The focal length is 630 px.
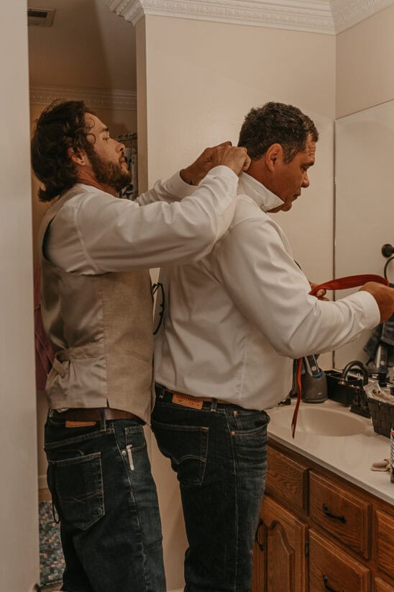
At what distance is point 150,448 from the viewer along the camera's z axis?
105 inches

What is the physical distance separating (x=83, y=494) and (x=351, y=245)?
188cm

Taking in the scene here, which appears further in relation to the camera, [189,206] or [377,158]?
[377,158]

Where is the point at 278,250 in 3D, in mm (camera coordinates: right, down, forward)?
(198, -109, 1521)

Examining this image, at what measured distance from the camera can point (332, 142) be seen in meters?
2.92

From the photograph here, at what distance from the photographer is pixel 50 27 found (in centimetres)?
299

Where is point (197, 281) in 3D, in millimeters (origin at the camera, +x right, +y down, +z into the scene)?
(1, -36, 1618)

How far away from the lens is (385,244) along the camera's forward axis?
8.65 ft

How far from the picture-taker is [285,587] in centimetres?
220

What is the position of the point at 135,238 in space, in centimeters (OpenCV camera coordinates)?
(-12, -11, 123)

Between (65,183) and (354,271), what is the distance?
5.63 feet

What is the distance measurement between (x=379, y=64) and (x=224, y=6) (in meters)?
0.69

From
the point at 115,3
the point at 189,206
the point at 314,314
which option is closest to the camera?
the point at 189,206

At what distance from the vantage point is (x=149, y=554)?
52.0 inches

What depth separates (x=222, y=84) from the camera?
8.87 feet

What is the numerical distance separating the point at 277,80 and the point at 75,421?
199cm

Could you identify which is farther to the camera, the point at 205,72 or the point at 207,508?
the point at 205,72

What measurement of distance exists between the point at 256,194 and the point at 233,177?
1.12 feet

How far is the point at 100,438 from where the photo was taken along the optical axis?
1345 millimetres

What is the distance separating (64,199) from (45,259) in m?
0.14

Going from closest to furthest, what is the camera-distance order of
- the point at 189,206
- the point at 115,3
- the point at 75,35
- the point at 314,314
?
1. the point at 189,206
2. the point at 314,314
3. the point at 115,3
4. the point at 75,35

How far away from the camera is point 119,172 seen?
5.08 feet

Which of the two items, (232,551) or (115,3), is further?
(115,3)
